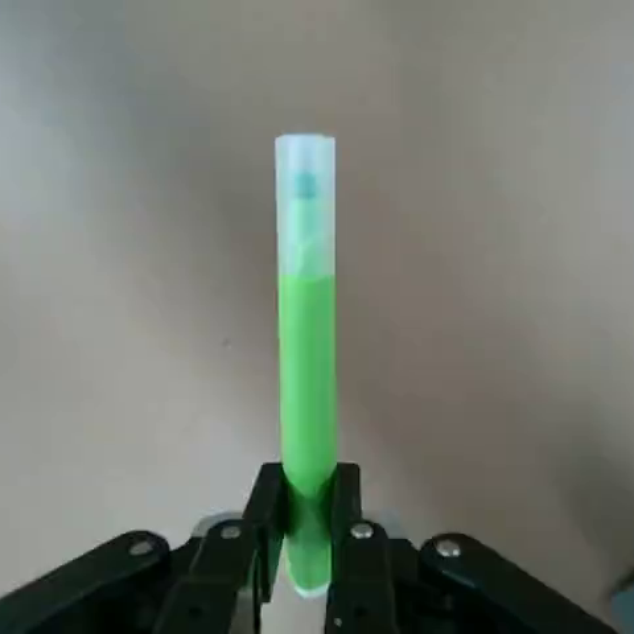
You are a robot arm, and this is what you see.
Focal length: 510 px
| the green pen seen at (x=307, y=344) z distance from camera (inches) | 5.3 |
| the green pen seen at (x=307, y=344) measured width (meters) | 0.015 |
